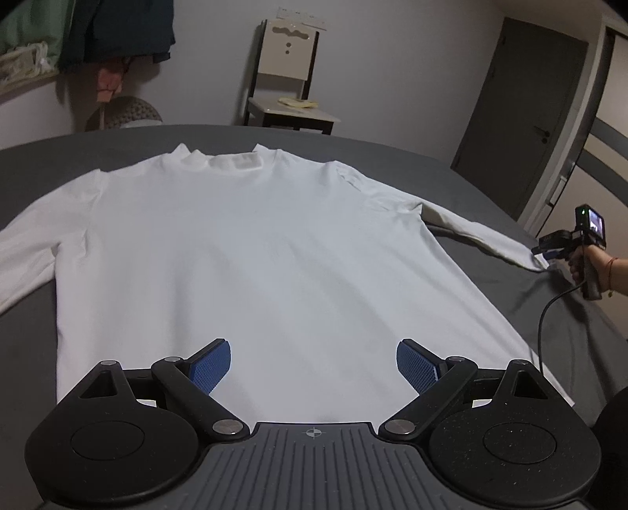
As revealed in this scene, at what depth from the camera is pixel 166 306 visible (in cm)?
21.9

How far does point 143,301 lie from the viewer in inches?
8.46

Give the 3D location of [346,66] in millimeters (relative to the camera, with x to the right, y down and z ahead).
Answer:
(221, -1410, 1606)

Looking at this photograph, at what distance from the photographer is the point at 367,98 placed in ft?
5.985

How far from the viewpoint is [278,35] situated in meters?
1.295

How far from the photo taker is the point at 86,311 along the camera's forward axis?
0.187 metres

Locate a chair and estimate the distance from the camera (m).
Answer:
[286,62], 1.422 m

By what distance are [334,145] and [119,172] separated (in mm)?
531

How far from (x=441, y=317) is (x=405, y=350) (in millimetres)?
197

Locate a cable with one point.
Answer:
(543, 314)

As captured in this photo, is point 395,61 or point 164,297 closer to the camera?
point 164,297

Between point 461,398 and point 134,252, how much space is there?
11.44 inches

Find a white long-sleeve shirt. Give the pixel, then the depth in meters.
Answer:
(251, 251), 0.300 meters

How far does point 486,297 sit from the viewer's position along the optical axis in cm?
35.8

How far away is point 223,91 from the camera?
1.456m

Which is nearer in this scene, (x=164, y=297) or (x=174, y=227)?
(x=164, y=297)

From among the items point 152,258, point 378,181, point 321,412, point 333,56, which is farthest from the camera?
point 333,56

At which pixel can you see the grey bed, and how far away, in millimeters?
[472,204], 687 millimeters

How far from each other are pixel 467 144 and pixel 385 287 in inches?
110.34

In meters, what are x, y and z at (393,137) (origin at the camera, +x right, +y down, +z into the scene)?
(0.648, -1.115, 2.131)

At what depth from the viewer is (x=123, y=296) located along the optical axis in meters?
0.211
